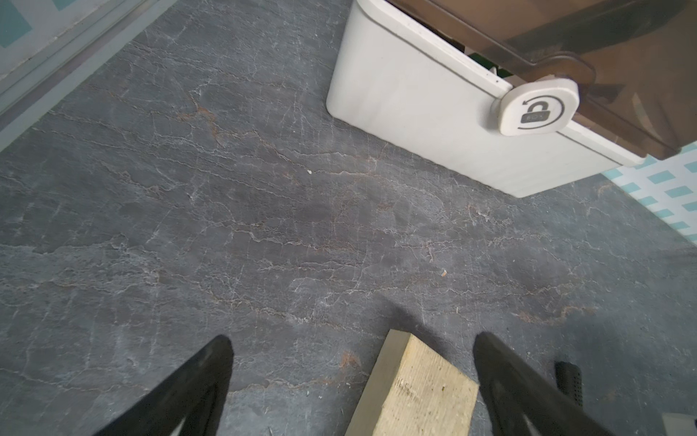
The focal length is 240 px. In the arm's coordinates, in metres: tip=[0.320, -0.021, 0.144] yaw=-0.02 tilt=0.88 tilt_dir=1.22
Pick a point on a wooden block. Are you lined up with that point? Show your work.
Wooden block: at (419, 397)
Going straight down, the gripper lands at: (296, 326)
Error right in the image ≈ 0.095 m
Error up in the image ≈ -0.049 m
Image right, in the arm's axes = (cos(yaw), sin(yaw)) = (cos(-0.02), sin(-0.02)) = (1.000, -0.020)
Image up, in the arm's axes = (-sin(yaw), cos(yaw)) = (0.020, 1.000)
Move = error right × image right + error up × image up = 0.095 × (1.000, -0.020) + (-0.049) × (0.020, 1.000) = (0.094, -0.051) m
Goal = tip + move = (0.320, -0.021) + (0.094, -0.051) = (0.414, -0.072) m
Distance to move = √(0.094² + (-0.051)²) = 0.107 m
Lined up (within 0.02 m)? 0.107 ≥ 0.02, so no
